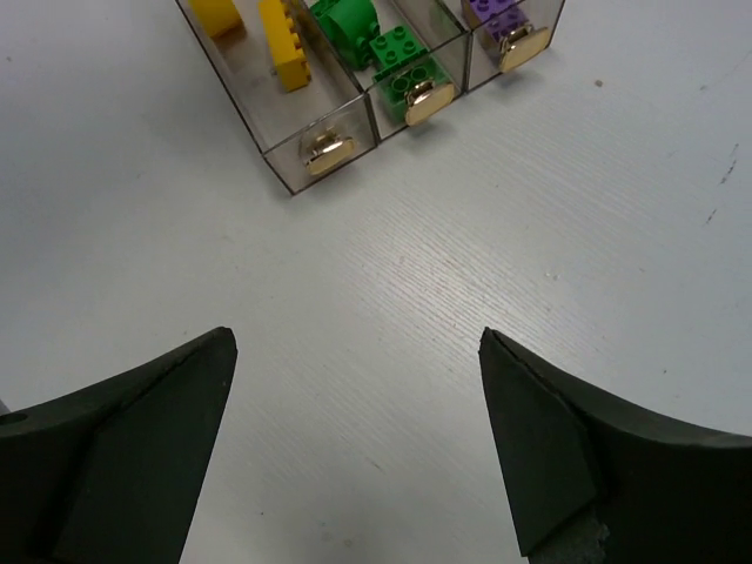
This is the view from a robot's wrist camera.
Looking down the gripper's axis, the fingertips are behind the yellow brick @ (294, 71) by 28.0 cm.
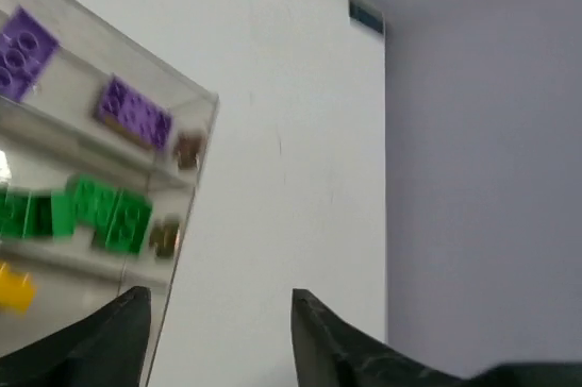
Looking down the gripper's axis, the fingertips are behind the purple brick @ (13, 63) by 18.8 cm.
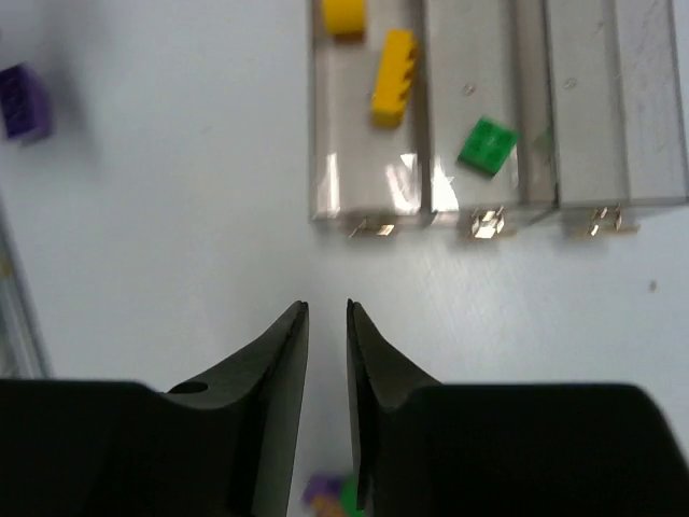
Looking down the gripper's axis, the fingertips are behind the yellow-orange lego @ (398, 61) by 23.3 cm.
